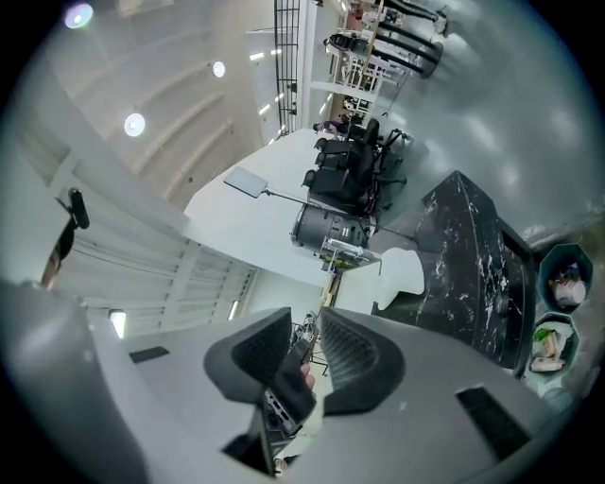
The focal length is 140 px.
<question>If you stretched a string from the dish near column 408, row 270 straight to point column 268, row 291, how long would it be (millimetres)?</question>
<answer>4957 mm</answer>
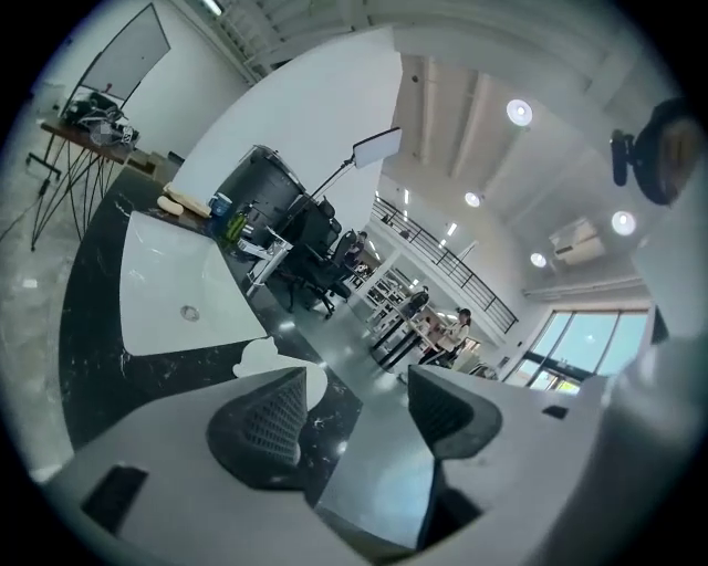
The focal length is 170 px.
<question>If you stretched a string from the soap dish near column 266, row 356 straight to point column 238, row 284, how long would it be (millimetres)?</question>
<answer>280 mm</answer>
